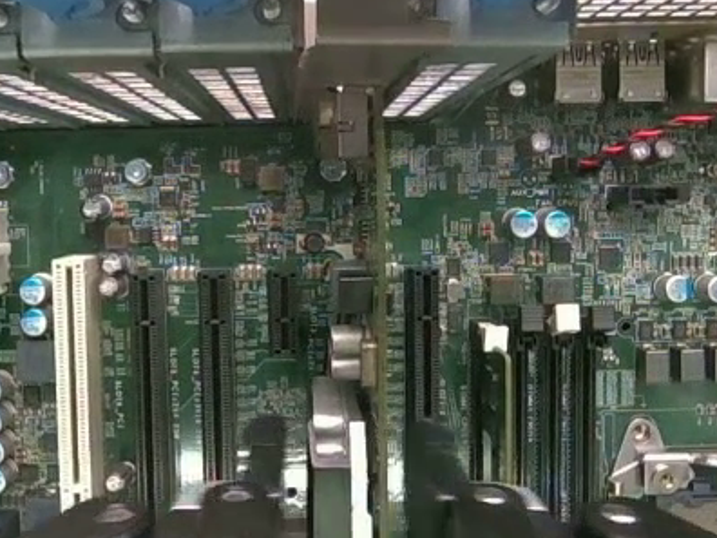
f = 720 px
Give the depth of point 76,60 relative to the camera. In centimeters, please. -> roughly 10.5 cm
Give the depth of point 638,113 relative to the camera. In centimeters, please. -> roughly 21.5 cm
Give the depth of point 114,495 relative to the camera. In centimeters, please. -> roughly 21.5 cm
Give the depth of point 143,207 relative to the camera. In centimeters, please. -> roughly 21.0 cm
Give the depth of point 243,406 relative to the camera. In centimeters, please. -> roughly 21.8 cm
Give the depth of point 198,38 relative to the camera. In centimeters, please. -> roughly 10.1 cm
